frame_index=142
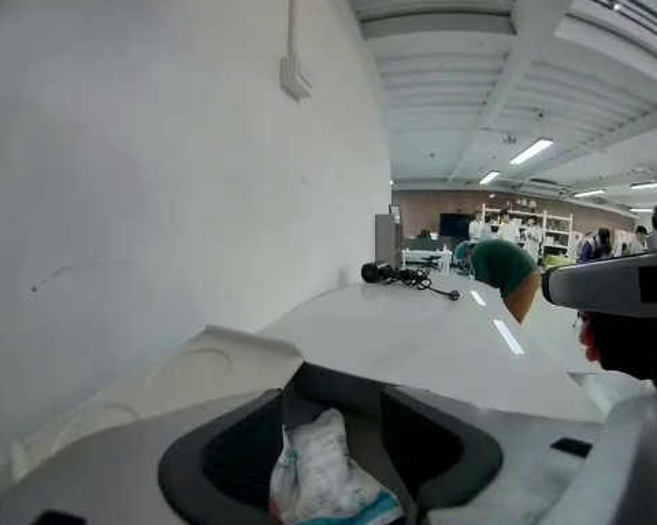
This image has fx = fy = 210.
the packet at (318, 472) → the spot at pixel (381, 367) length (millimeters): 175
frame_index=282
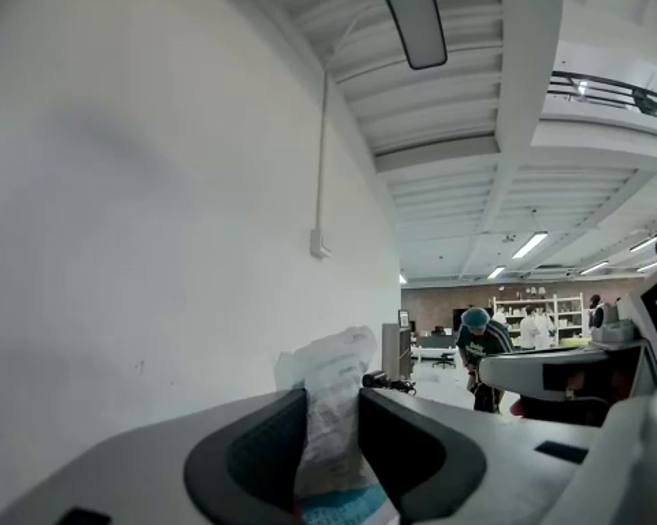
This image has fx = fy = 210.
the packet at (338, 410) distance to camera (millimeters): 91
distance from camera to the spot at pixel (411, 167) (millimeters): 1801
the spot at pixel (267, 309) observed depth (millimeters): 520
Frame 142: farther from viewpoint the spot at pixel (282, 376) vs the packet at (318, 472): spot at pixel (282, 376)
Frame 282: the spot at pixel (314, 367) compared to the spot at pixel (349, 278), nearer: spot at pixel (314, 367)
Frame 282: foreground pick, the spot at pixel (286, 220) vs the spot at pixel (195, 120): spot at pixel (195, 120)
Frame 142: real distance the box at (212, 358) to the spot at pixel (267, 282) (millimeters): 235
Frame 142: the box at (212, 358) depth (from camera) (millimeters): 183
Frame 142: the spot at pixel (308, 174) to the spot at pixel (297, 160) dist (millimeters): 59
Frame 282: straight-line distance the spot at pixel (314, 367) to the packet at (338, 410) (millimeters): 27
